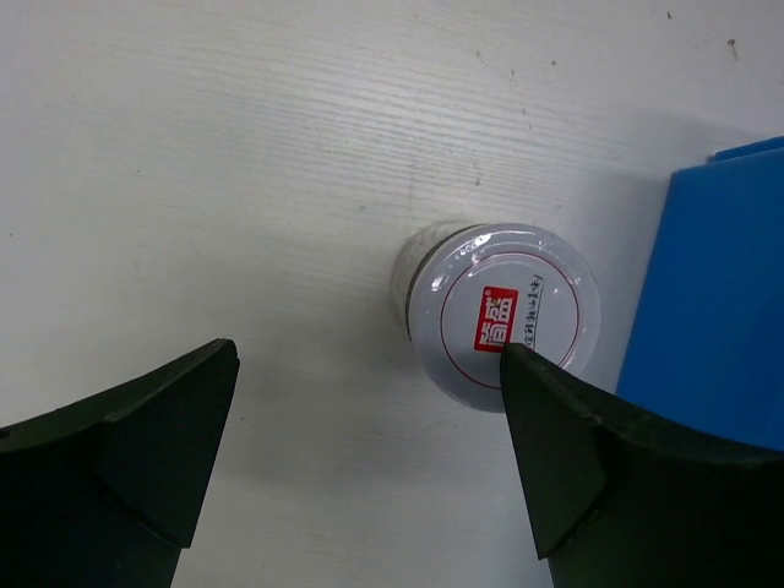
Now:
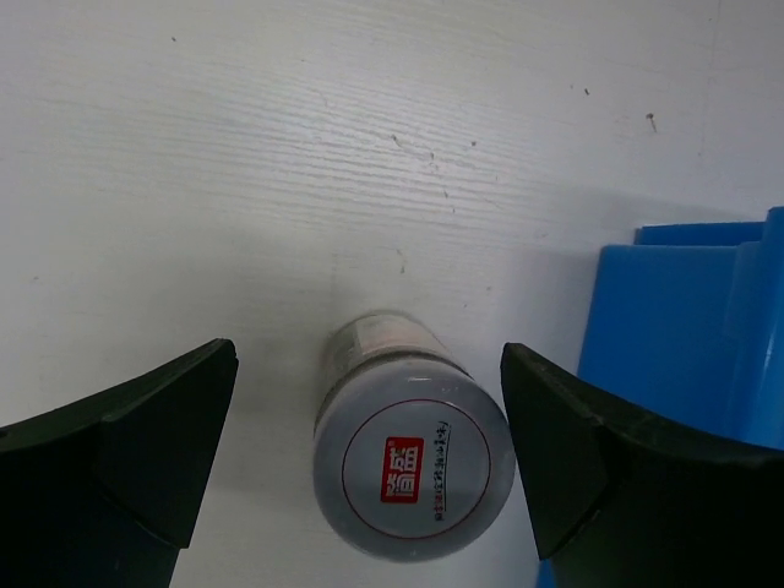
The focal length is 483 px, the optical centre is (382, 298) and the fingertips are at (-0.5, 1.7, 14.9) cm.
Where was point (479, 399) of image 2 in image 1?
[572, 256]
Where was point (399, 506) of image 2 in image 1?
[491, 355]
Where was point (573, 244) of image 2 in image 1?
[646, 167]
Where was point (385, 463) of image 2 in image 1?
[481, 312]
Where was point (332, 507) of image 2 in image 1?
[433, 366]
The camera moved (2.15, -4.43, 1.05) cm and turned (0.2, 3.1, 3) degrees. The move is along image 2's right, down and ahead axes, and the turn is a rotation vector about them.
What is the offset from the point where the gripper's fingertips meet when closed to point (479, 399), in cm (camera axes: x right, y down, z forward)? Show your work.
In image 1: (572, 256)
Lens distortion: small
Corrected for the turn = (572, 256) rotated by (-0.2, -3.1, -3) degrees = (540, 249)
Shift in y = 249 - 399 = -150 px
Pixels from centre = 249 - 298 = -49 px
Depth = (focal length * move down - pixels from centre * move ahead) / shift = (483 * (-4.43) - (-49) * 1.05) / (-150) = (-2139.69 - (-51.45)) / (-150) = -2088.24 / (-150) = 13.9 cm
Right of the camera = (x - centre x) * depth / focal length = (479 - 382) * 13.9 / 483 = 2.8 cm
Down from the camera = (y - centre y) * depth / focal length = (399 - 298) * 13.9 / 483 = 2.9 cm
Offset = (right, down, depth) - fingertips = (2.8, 2.9, 13.9) - (-0.5, 1.7, 14.9) = (3.3, 1.2, -1.0) cm
Would closing now pinch that exact spot? maybe
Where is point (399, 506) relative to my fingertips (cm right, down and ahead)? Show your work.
In image 1: (491, 355)
Lens distortion: small
Corrected for the turn = (491, 355) rotated by (-0.2, -3.1, -3) degrees = (467, 351)
Shift in y = 351 - 506 = -155 px
Pixels from centre = 351 - 298 = 53 px
Depth = (focal length * move down - pixels from centre * move ahead) / shift = (483 * (-4.43) - 53 * 1.05) / (-155) = (-2139.69 - 55.65) / (-155) = -2195.34 / (-155) = 14.2 cm
Right of the camera = (x - centre x) * depth / focal length = (399 - 382) * 14.2 / 483 = 0.5 cm
Down from the camera = (y - centre y) * depth / focal length = (506 - 298) * 14.2 / 483 = 6.1 cm
Offset = (right, down, depth) - fingertips = (0.5, 6.1, 14.2) - (-0.5, 1.7, 14.9) = (1.0, 4.4, -0.7) cm
Would closing now pinch that exact spot? no
